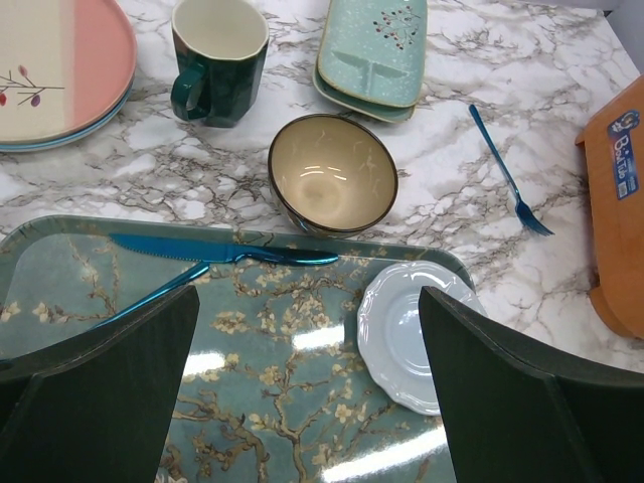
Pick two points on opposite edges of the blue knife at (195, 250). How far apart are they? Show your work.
True size ≈ 20.3 cm
Edges: (117, 244), (332, 263)
Size in pixels = √((332 - 117)² + (263 - 244)²) = 216 px
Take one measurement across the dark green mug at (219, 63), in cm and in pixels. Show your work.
True size ≈ 7.6 cm
Edges: (178, 63), (263, 64)
Size in pixels = √((263 - 178)² + (64 - 63)²) = 85 px
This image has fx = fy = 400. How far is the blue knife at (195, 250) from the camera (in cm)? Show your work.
Depth = focal length × true size / size in pixels = 400 × 20.3 / 216 = 37.6 cm
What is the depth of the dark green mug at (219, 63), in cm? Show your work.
Depth = focal length × true size / size in pixels = 400 × 7.6 / 85 = 35.8 cm
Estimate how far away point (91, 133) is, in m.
0.395
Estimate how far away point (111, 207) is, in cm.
37.4
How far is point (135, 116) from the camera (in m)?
0.415
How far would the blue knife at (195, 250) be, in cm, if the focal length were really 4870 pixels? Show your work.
Depth = focal length × true size / size in pixels = 4870 × 20.3 / 216 = 457.7 cm
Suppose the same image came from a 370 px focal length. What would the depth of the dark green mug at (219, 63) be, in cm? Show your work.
Depth = focal length × true size / size in pixels = 370 × 7.6 / 85 = 33.1 cm
